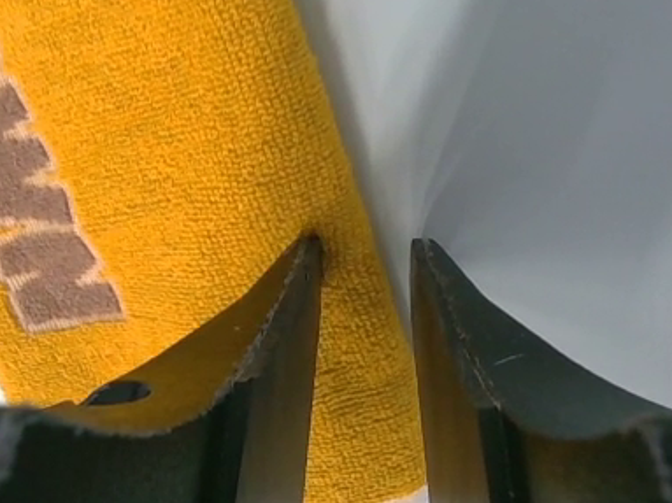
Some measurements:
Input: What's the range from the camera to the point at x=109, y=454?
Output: Approximately 4.7 centimeters.
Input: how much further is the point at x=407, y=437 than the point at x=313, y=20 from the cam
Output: Approximately 2.7 centimeters.
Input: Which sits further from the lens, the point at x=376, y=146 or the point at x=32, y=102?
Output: The point at x=32, y=102.
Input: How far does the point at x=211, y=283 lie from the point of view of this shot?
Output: Approximately 17.4 centimeters.
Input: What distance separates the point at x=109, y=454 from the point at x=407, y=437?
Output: Approximately 13.4 centimeters.
